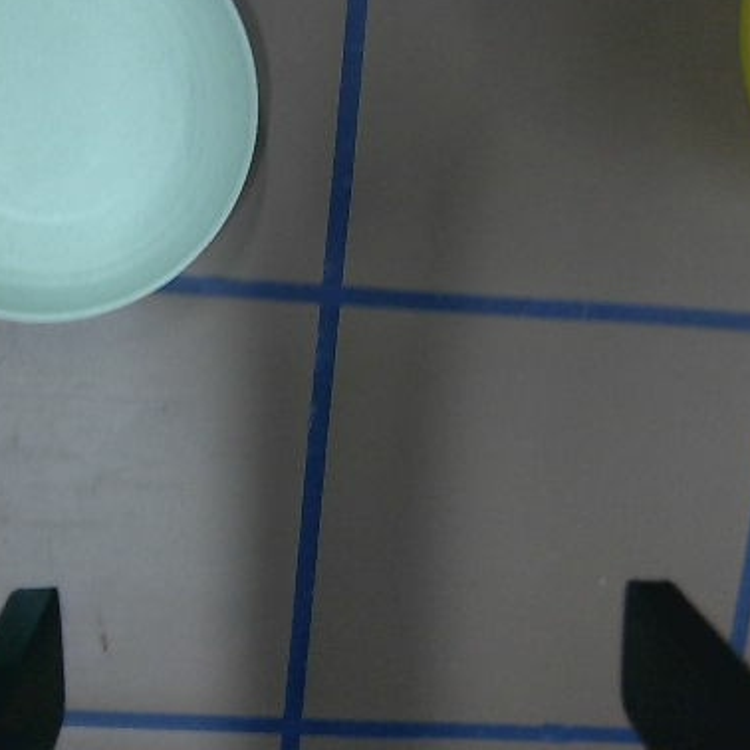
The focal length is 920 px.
Please give the three-axis offset from the jaws to the pale green round plate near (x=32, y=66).

Relative to the gripper's fingertips, the pale green round plate is positioned 4.8 inches to the left, 5.0 inches up and 11.3 inches forward.

